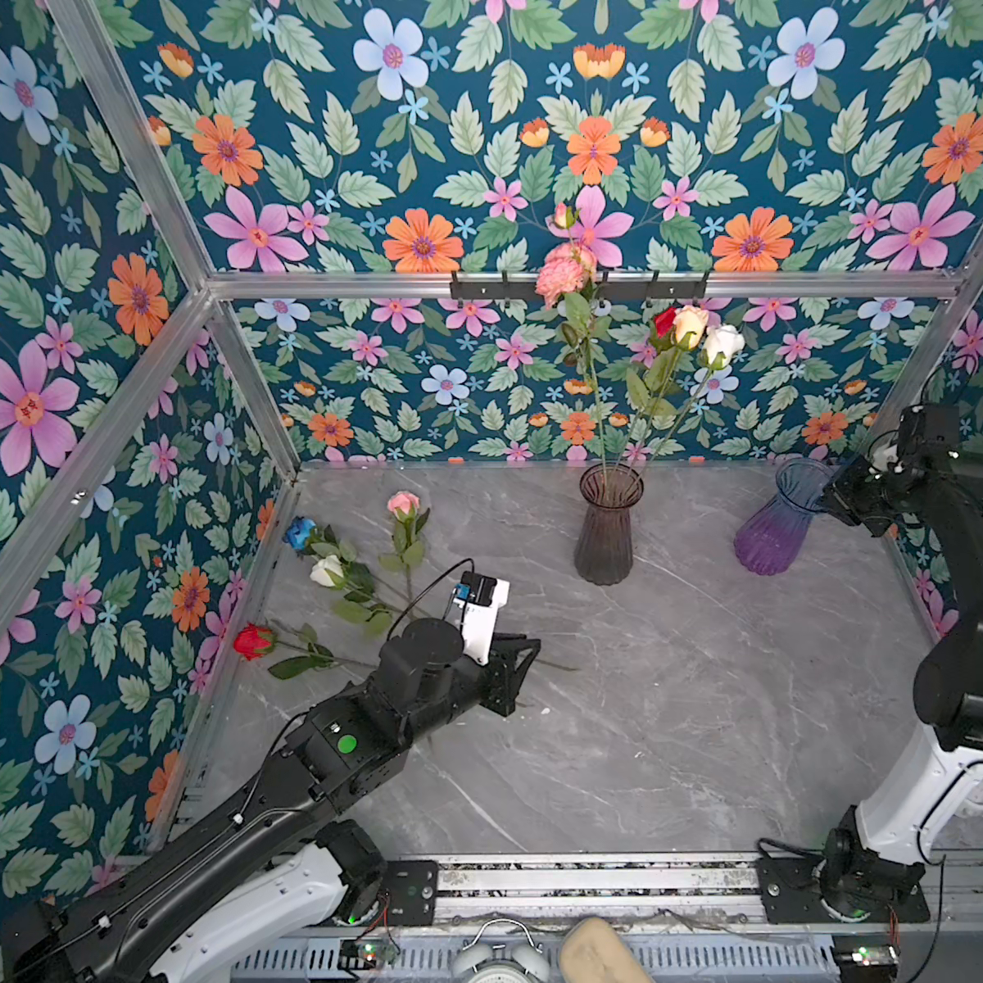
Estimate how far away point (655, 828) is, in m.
0.804
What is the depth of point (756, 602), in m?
1.026
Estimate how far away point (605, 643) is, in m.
0.974
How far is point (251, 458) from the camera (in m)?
1.141
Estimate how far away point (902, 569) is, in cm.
112.3
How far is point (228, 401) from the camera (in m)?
1.058
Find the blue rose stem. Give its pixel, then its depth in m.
(301, 534), 1.048 m
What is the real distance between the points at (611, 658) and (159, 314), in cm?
84.7
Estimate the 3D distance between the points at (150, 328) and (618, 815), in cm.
94.0
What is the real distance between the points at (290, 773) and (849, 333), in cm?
105.0
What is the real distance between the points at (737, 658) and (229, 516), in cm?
90.0
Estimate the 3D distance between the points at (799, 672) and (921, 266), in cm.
66.6
